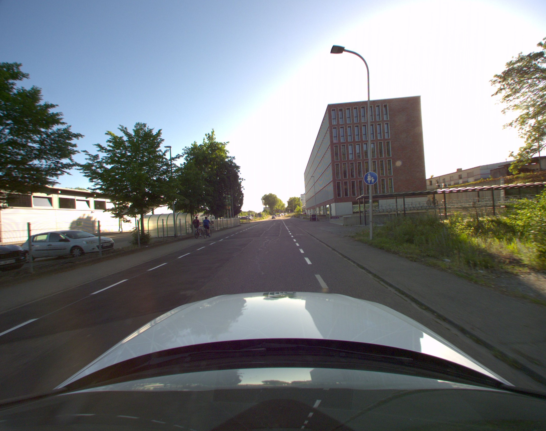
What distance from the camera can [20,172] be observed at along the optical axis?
238 inches

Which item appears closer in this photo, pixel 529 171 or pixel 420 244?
pixel 420 244

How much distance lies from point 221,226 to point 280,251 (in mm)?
21960

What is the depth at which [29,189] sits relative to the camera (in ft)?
23.9

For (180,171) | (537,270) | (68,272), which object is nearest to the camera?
(537,270)

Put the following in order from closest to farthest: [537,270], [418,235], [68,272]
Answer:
[537,270] → [68,272] → [418,235]

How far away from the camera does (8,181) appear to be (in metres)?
5.83

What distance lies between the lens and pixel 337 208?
3792 centimetres

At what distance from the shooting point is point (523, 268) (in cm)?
532

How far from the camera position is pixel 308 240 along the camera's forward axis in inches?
486

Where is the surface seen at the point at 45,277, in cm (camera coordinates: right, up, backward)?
(-744, -200, -657)

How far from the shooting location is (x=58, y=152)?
6.85 metres

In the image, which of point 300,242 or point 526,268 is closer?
point 526,268

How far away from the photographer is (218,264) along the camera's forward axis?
649 cm

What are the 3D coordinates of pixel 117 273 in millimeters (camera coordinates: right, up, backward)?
(-5320, -1944, -6818)

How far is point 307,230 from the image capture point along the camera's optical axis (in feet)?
62.8

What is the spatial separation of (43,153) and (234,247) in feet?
24.3

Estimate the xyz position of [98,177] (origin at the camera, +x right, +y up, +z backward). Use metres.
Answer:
(-9.68, 1.96, -11.10)

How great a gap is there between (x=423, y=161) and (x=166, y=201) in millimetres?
42132

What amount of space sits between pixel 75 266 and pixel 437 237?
45.7 feet

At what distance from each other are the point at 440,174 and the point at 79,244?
236ft

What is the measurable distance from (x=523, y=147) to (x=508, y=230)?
12.1 metres

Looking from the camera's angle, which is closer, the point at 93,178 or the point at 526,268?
the point at 526,268
